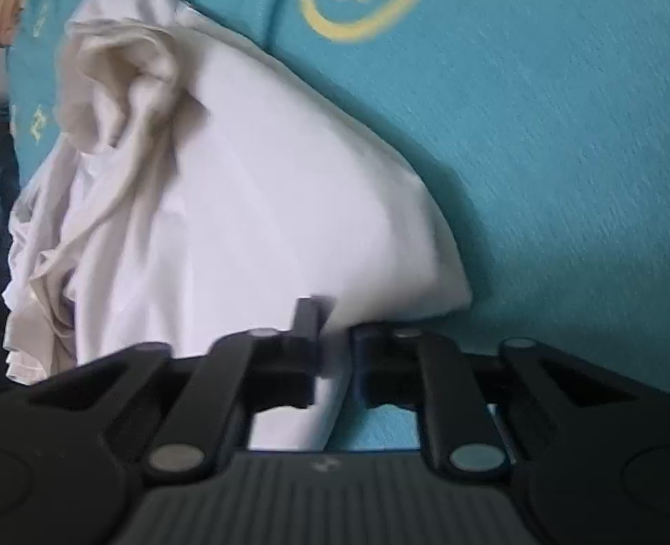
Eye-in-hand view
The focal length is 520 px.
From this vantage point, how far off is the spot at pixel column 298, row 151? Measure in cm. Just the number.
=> 15.9
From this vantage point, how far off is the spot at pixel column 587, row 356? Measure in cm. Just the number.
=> 12.6
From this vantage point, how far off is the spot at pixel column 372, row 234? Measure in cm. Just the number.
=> 13.8
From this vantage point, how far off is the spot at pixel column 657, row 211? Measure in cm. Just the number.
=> 11.4
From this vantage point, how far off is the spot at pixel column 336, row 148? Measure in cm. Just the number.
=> 15.0
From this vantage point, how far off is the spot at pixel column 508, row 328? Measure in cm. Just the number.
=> 14.2
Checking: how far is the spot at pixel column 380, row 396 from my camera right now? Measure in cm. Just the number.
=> 10.1
